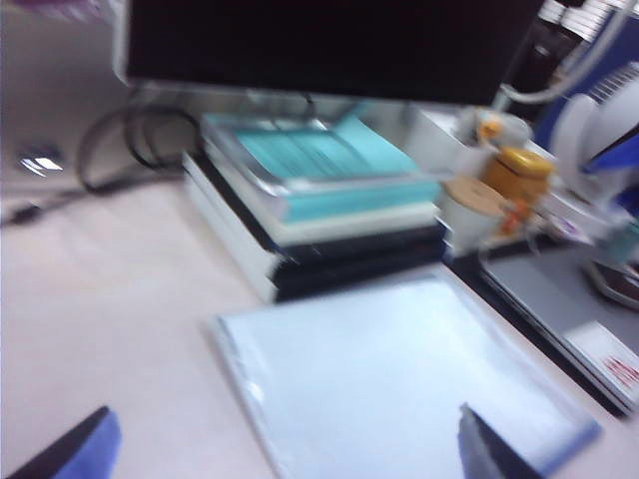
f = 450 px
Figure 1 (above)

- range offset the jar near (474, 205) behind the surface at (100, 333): 10.4 in.
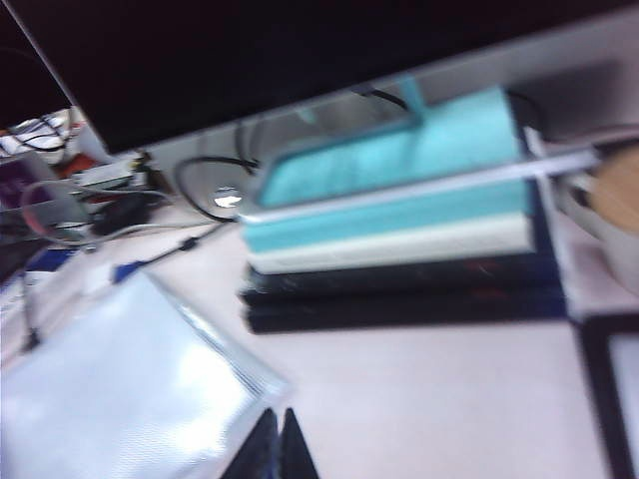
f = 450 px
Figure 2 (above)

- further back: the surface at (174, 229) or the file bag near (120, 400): The surface at (174, 229).
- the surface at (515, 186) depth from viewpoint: 13.8 in.
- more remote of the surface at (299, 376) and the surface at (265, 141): The surface at (265, 141).
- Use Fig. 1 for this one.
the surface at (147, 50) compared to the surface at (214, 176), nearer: The surface at (147, 50).
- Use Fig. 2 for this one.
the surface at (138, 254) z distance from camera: 26.9 in.
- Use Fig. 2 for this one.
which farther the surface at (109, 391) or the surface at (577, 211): The surface at (109, 391).
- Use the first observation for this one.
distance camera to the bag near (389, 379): 16.8 in.
